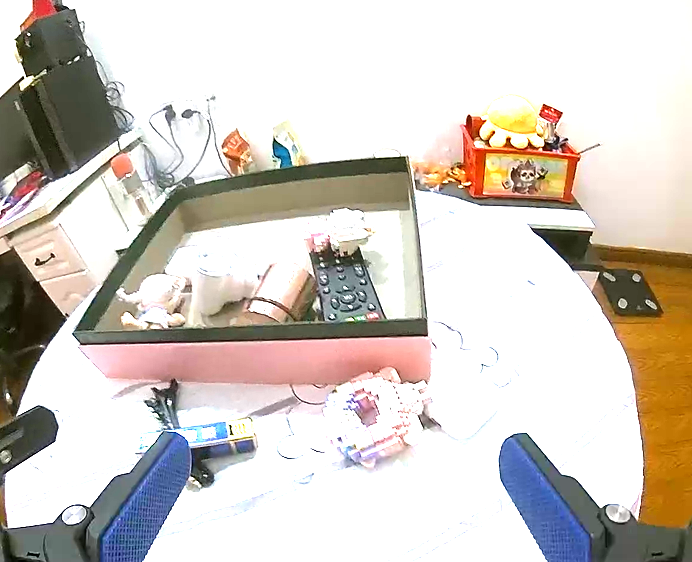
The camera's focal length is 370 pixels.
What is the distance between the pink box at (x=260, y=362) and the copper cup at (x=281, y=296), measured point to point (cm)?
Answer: 4.7
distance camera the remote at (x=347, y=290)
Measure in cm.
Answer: 28.3
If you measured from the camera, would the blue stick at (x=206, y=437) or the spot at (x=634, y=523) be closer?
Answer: spot at (x=634, y=523)
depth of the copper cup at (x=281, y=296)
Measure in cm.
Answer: 25.2
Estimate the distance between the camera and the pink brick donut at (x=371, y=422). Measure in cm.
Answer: 19.7
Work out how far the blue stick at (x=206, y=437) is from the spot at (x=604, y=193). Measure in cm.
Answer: 147.8
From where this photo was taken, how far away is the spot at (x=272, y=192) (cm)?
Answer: 40.5
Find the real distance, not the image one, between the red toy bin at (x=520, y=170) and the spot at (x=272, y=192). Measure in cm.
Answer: 79.8
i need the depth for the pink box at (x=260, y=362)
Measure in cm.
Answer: 23.5
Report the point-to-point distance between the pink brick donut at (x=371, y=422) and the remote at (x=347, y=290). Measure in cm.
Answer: 11.2
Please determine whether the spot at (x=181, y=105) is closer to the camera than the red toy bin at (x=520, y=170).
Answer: nope
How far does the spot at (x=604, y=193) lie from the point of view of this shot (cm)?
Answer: 112.6
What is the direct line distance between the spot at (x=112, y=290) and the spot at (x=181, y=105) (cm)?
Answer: 108.3
